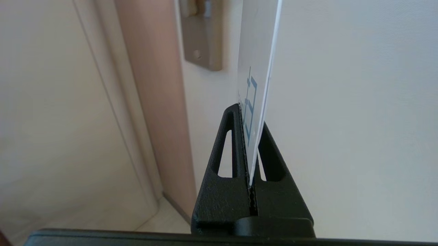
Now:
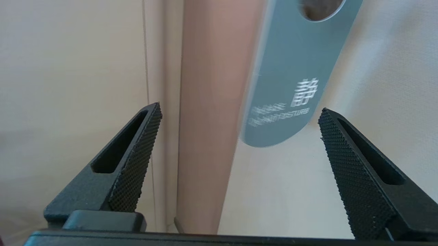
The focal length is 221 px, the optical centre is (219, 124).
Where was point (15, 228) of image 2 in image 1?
[19, 229]
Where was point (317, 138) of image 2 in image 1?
[225, 81]
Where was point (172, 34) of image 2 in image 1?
[108, 28]
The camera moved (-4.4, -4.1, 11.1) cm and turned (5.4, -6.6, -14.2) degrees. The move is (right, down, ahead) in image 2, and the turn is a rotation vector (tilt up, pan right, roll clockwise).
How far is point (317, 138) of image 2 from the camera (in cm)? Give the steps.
Match in image 1: (225, 81)
Lens distortion: small
Without the rotation = (225, 81) rotated by (-5.4, 6.6, 14.2) degrees = (258, 108)
Disparity in x = 258 − 317 = -59 px
Pixels from centre = 258 − 219 = 39 px
Depth = (focal length × move right − pixels from centre × move ahead) ÷ disparity = (221 × (-4.4) − 39 × 11.1) ÷ (-59) = (-972.4 − 432.9) ÷ (-59) = -1405.3 ÷ (-59) = 23.8 cm
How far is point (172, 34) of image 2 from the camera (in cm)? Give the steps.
Match in image 1: (108, 28)
Lens distortion: small
Without the rotation = (108, 28) rotated by (-5.4, 6.6, 14.2) degrees = (163, 36)
Disparity in x = 163 − 172 = -9 px, too small to triangulate
Depth ≈ 39.3 cm
